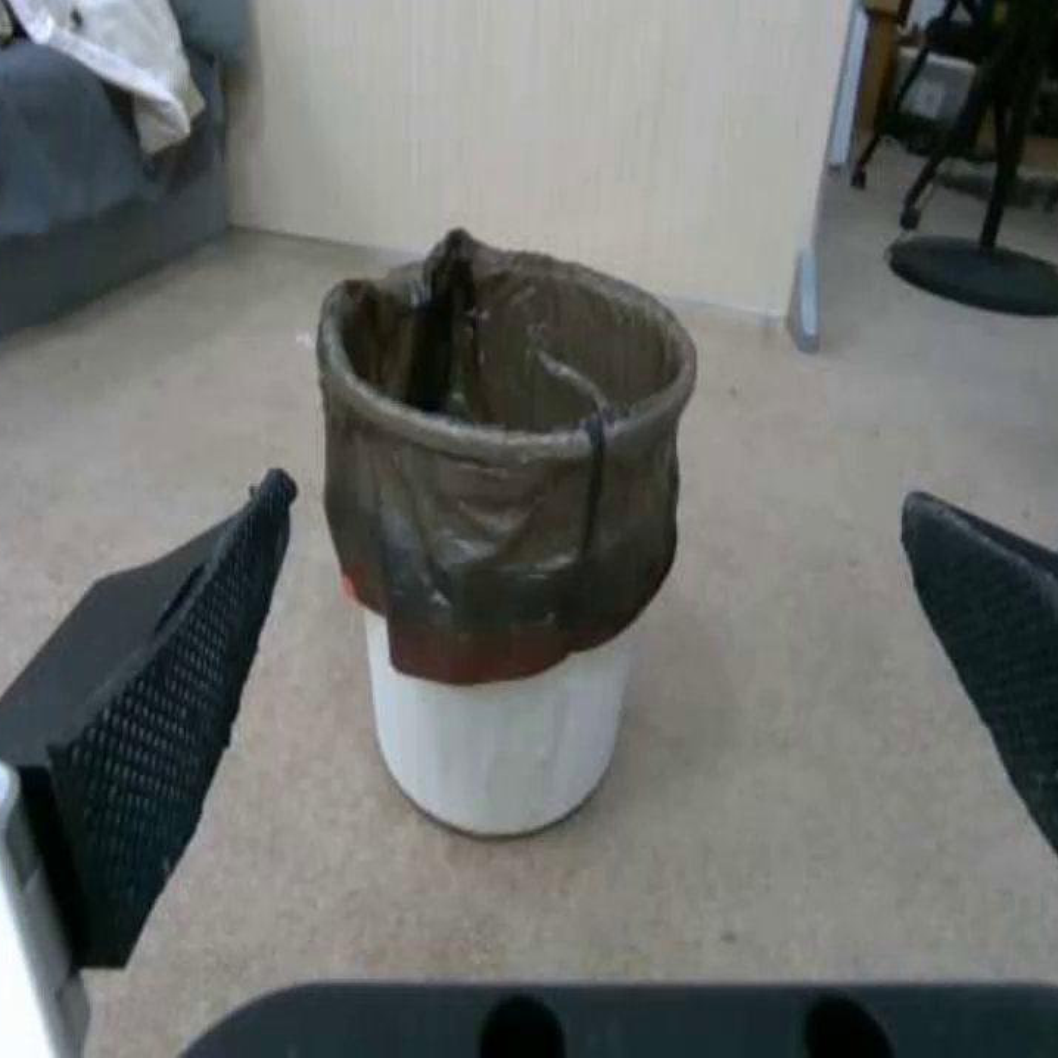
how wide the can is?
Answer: 23.7 cm
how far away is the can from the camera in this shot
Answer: 40.4 cm
